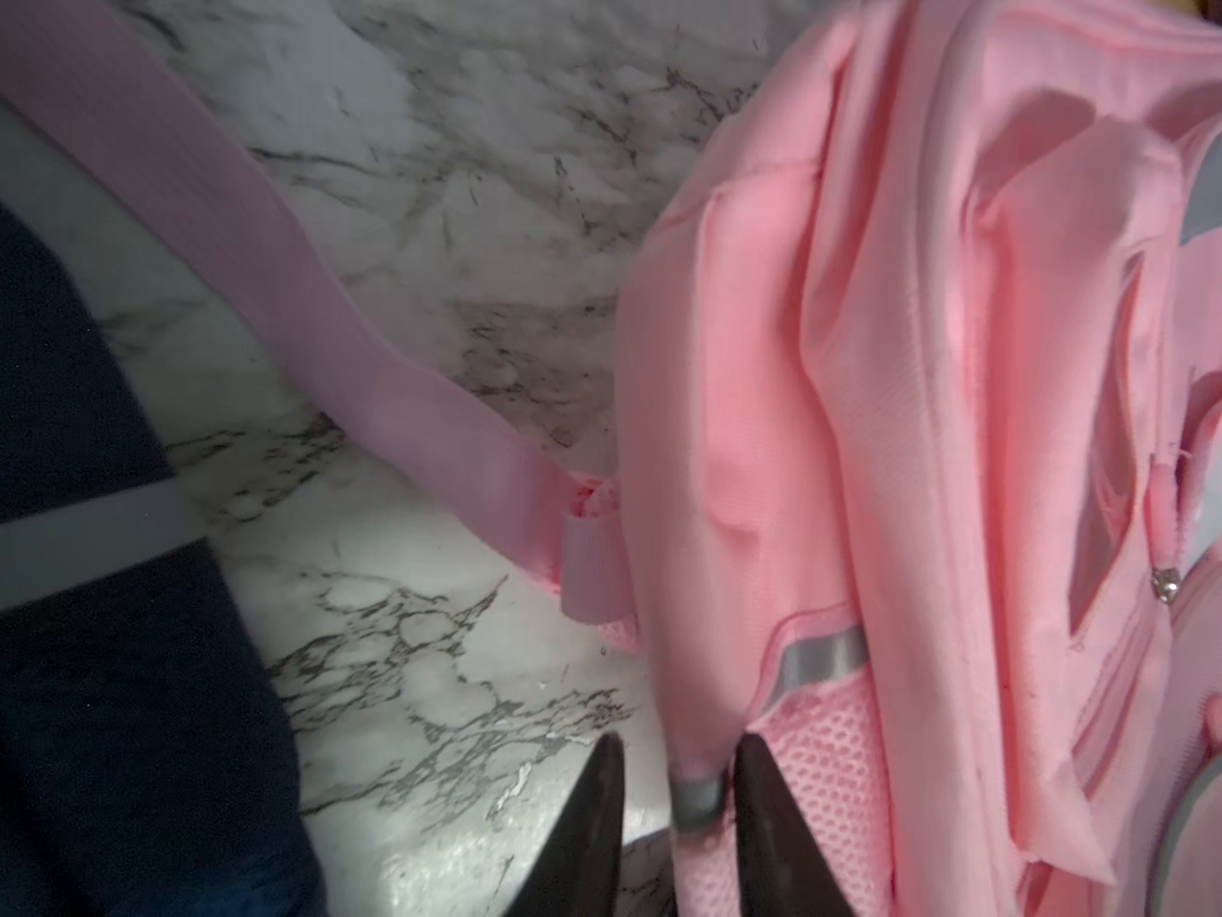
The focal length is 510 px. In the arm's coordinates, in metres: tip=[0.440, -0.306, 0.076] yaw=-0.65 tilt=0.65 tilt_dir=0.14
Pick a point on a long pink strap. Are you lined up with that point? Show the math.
Long pink strap: at (56, 52)
Spot straight below the gripper: (661, 749)
Gap right in the picture ≈ -0.098 m
Gap up in the picture ≈ 0.123 m
Picture right, in the arm's axes = (cos(yaw), sin(yaw)) = (cos(-0.65), sin(-0.65)) = (0.796, -0.605)
Picture up, in the arm's axes = (-sin(yaw), cos(yaw)) = (0.605, 0.796)
Move = gap right × picture right + gap up × picture up = -0.098 × (0.796, -0.605) + 0.123 × (0.605, 0.796) = (-0.004, 0.157) m
New position = tip + move = (0.440, -0.306) + (-0.004, 0.157) = (0.436, -0.149) m
Length of the move = √((-0.004)² + 0.157²) = 0.157 m
Lined up (within 0.02 m)? 0.157 ≥ 0.02, so no
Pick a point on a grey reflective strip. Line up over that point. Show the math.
Grey reflective strip: at (71, 549)
Spot straight below the gripper: (661, 749)
Gap right in the picture ≈ -0.085 m
Gap up in the picture ≈ 0.039 m
Picture right, in the arm's axes = (cos(yaw), sin(yaw)) = (cos(-0.65), sin(-0.65)) = (0.796, -0.605)
Picture up, in the arm's axes = (-sin(yaw), cos(yaw)) = (0.605, 0.796)
Move = gap right × picture right + gap up × picture up = -0.085 × (0.796, -0.605) + 0.039 × (0.605, 0.796) = (-0.044, 0.082) m
New position = tip + move = (0.440, -0.306) + (-0.044, 0.082) = (0.396, -0.224) m
Length of the move = √((-0.044)² + 0.082²) = 0.093 m
Lined up to begin with (within 0.02 m)? 0.093 ≥ 0.02, so no
